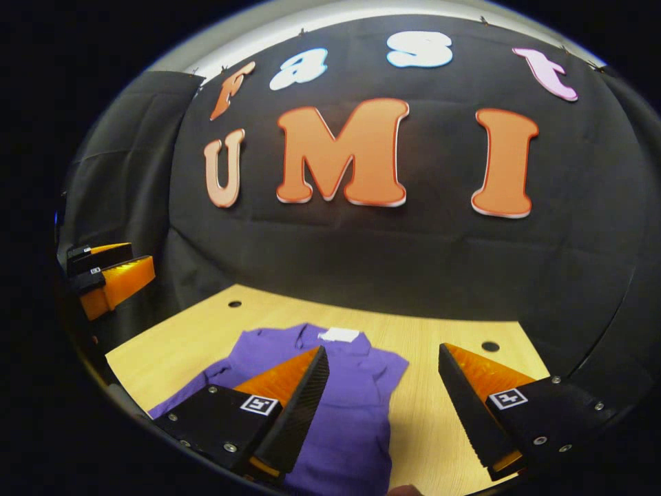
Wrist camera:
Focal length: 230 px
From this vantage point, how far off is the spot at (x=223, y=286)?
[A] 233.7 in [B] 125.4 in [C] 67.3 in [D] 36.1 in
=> D
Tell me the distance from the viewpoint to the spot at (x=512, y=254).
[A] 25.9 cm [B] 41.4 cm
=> B
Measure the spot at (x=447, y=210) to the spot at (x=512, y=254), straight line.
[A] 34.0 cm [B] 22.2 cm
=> B
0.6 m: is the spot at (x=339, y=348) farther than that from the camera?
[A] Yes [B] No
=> B
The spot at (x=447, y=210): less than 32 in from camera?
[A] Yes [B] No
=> A
